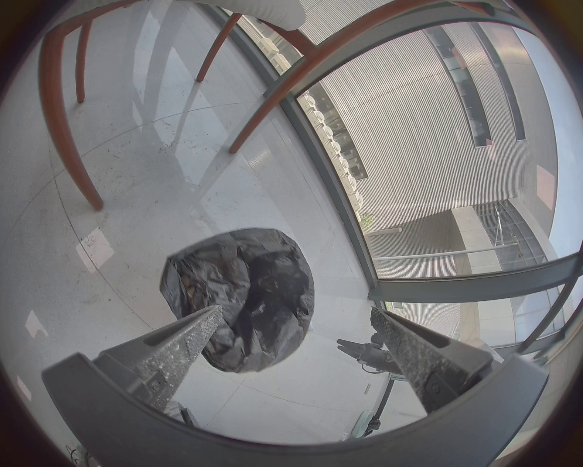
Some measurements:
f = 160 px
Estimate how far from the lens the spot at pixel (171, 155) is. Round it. about 35 cm
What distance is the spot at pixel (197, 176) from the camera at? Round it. about 40 cm
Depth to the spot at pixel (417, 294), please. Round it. about 85 cm
